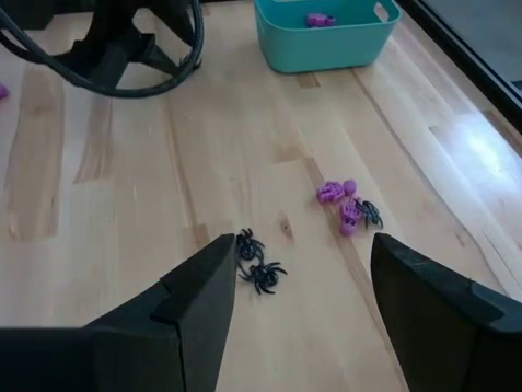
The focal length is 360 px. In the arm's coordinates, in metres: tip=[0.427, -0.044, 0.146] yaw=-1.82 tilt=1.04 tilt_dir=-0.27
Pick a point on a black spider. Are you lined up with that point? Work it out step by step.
Black spider: pixel (262, 274)
Going straight down, the gripper lands at: (284, 370)
Offset right in the image ≈ -0.016 m
Offset up in the image ≈ 0.063 m
Image right, in the arm's axes = (cos(yaw), sin(yaw)) = (cos(-1.82), sin(-1.82)) = (-0.247, -0.969)
Image up, in the arm's axes = (-sin(yaw), cos(yaw)) = (0.969, -0.247)
Move = offset right · image right + offset up · image up = -0.016 · (-0.247, -0.969) + 0.063 · (0.969, -0.247) = (0.065, 0.000) m
Target = tip + move = (0.427, -0.044) + (0.065, 0.000) = (0.492, -0.044) m
Length of the move = √(0.065² + 0.000²) = 0.065 m
Lined up (within 0.02 m)? 0.065 ≥ 0.02, so no
